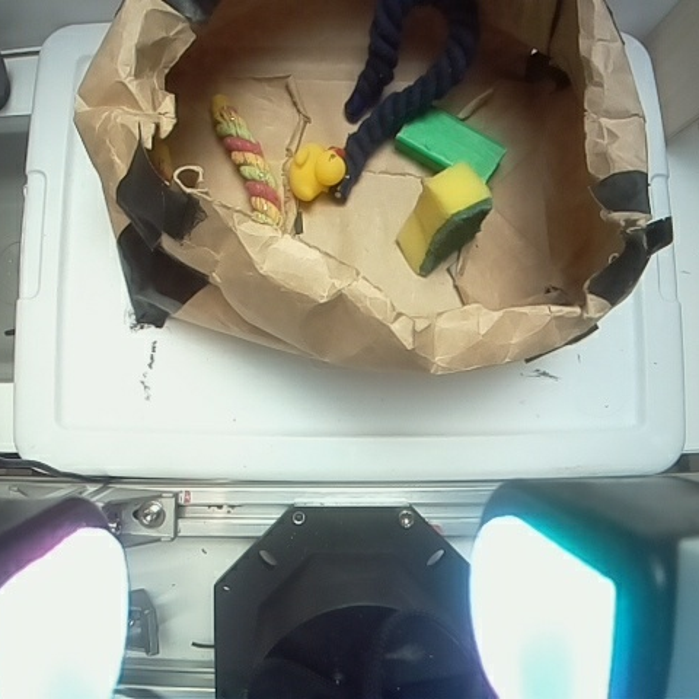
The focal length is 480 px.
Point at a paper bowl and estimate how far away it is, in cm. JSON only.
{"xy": [280, 268], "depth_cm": 17.5}
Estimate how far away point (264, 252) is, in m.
0.176
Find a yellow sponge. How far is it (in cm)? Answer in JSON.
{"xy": [446, 217], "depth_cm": 24.4}
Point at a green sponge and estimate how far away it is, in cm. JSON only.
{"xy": [449, 141], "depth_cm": 27.9}
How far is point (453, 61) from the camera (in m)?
0.252
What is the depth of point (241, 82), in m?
0.299
